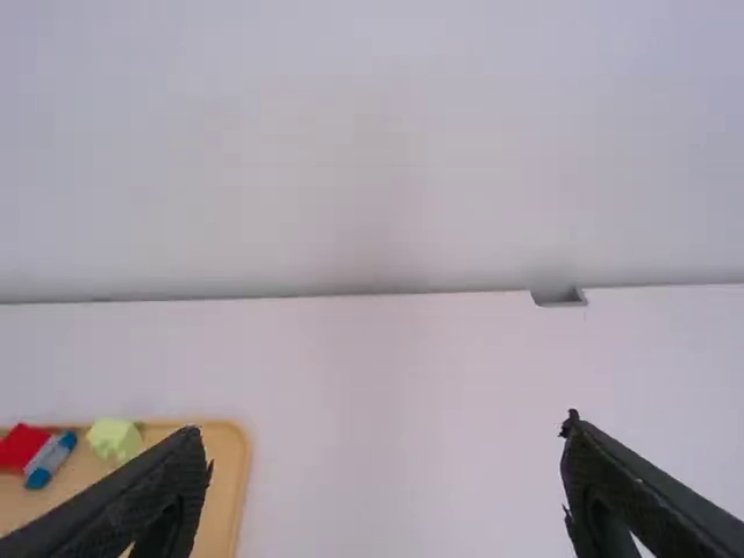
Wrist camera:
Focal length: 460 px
Given the gripper's current pointing direction, how far ahead of the fingertips is the pale green block in centimeters? -> 21.2 centimetres
Tell me whether the pale green block is left or right of the end effector. -> left
